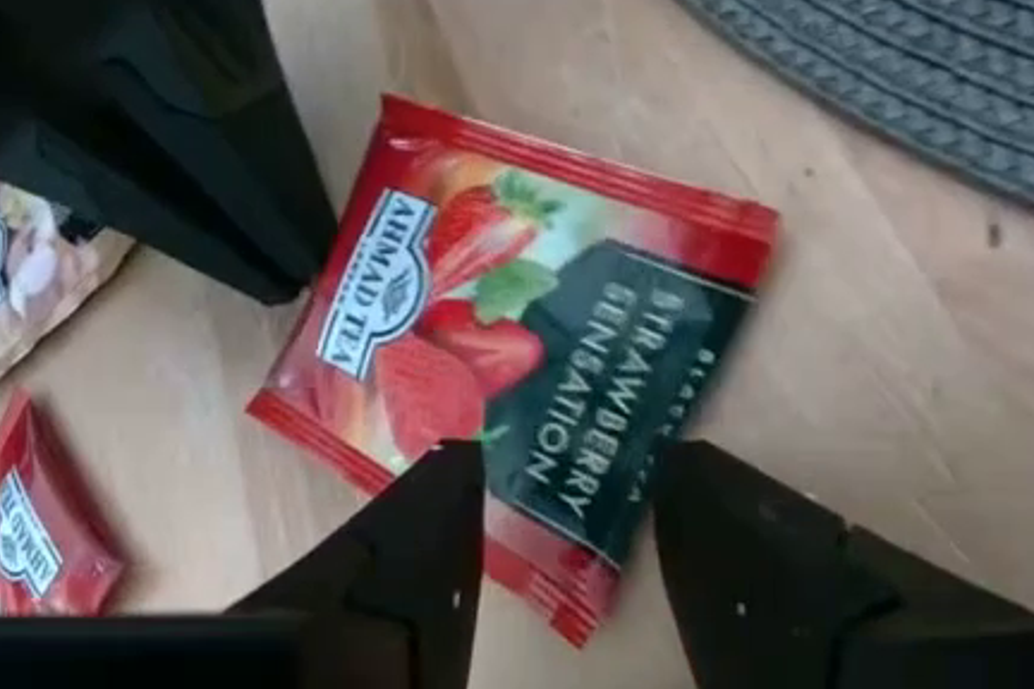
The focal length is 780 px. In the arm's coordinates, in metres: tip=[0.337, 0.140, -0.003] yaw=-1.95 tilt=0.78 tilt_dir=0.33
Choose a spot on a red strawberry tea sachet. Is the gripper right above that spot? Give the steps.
Red strawberry tea sachet: pixel (515, 345)
Going straight down, the gripper lands at: (584, 456)
Error right in the picture ~ -0.011 m
Error up in the picture ~ 0.018 m
Picture right, in the arm's axes = (cos(yaw), sin(yaw)) = (cos(-1.95), sin(-1.95)) = (-0.370, -0.929)
Picture up, in the arm's axes = (-sin(yaw), cos(yaw)) = (0.929, -0.370)
Move = error right * picture right + error up * picture up = -0.011 * (-0.370, -0.929) + 0.018 * (0.929, -0.370) = (0.021, 0.004) m
Target = tip + move = (0.337, 0.140) + (0.021, 0.004) = (0.358, 0.144) m
Length of the move = sqrt(0.021**2 + 0.004**2) = 0.021 m
Lined up (within 0.02 m)? 0.021 >= 0.02, so no
